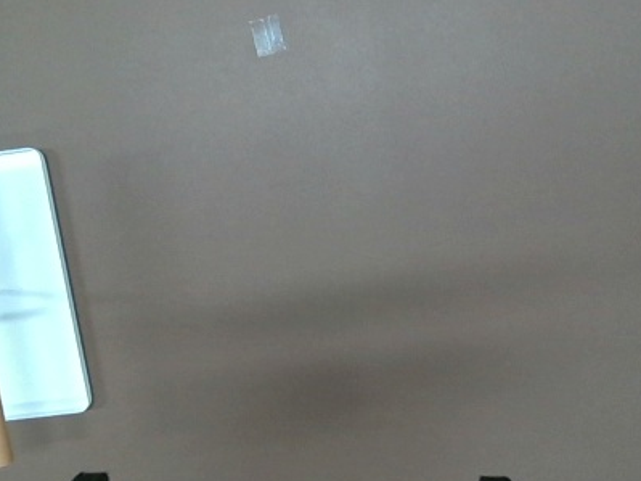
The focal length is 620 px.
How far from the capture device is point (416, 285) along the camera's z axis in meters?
0.55

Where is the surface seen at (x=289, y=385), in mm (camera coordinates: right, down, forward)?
(-28, 132, 565)

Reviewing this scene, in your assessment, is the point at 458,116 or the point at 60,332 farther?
the point at 60,332

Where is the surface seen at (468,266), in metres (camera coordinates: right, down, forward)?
(0.130, 0.023, 0.543)

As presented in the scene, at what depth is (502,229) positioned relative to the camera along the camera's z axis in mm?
538

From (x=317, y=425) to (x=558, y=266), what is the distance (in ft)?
0.85

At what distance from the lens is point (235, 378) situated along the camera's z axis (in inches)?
22.29

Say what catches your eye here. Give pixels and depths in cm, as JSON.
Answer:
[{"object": "tray", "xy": [20, 275], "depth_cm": 55.9}]

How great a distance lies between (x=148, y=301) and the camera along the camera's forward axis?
22.02 inches

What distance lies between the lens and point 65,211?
55.1 cm

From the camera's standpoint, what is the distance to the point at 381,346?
1.825ft

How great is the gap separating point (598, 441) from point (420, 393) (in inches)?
6.75

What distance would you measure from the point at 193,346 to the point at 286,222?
14.1 cm

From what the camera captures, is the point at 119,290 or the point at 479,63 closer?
the point at 479,63

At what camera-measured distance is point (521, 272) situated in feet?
1.78

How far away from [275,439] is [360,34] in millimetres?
367

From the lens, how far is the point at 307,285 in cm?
55.2

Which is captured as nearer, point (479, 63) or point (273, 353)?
point (479, 63)
